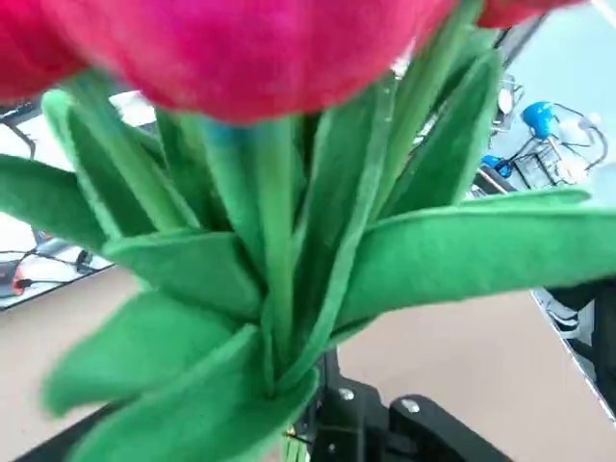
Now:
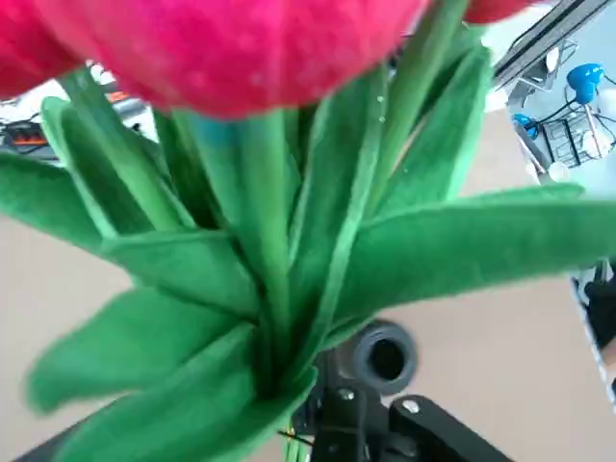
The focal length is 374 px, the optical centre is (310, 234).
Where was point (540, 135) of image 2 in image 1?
[514, 171]
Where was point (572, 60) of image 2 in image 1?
[523, 100]
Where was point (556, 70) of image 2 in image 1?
[512, 111]
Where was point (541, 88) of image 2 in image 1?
[501, 129]
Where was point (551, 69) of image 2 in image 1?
[507, 111]
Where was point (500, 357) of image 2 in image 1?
[497, 432]
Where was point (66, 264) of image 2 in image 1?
[18, 405]
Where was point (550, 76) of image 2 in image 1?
[507, 117]
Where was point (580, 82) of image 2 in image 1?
[535, 119]
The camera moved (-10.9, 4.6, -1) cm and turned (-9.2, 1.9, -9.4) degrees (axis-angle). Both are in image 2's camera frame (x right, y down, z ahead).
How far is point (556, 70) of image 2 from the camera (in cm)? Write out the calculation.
Match in image 1: (512, 111)
Lens distortion: small
Without the rotation = (512, 111) rotated by (9.2, -1.9, 9.4) degrees = (531, 80)
Shift in x = 531 − 556 = -25 px
Pixels from centre = 531 − 310 = 221 px
Depth = (focal length × move right − pixels from centre × move ahead) ÷ shift = (374 × (-10.9) − 221 × (-1)) ÷ (-25) = (-4076.6 − (-221)) ÷ (-25) = -3855.6 ÷ (-25) = 154.2 cm
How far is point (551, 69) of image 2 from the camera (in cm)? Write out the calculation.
Match in image 1: (507, 111)
Lens distortion: small
Without the rotation = (507, 111) rotated by (9.2, -1.9, 9.4) degrees = (526, 79)
Shift in x = 526 − 551 = -25 px
Pixels from centre = 526 − 310 = 216 px
Depth = (focal length × move right − pixels from centre × move ahead) ÷ shift = (374 × (-10.9) − 216 × (-1)) ÷ (-25) = (-4076.6 − (-216)) ÷ (-25) = -3860.6 ÷ (-25) = 154.4 cm
